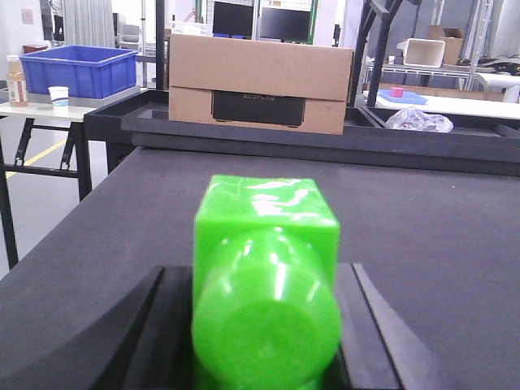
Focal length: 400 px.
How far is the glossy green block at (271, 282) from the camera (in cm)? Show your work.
Physical size ≈ 3.1 cm
Opposite edges: (192, 282), (334, 282)
Size in the image = 334 − 192 = 142 px
Distance from the camera = focal length × physical size ÷ size in the image = 400 × 3.1 ÷ 142 = 8.7 cm
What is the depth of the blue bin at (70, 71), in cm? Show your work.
Physical size ≈ 44.8 cm
Opposite edges: (22, 70), (136, 73)
Size in the image = √((136 − 22)² + (73 − 70)²) = 114 px
Distance from the camera = focal length × physical size ÷ size in the image = 400 × 44.8 ÷ 114 = 157.2 cm
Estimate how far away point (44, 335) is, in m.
0.426
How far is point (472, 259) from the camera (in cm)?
63.6
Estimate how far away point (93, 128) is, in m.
1.374
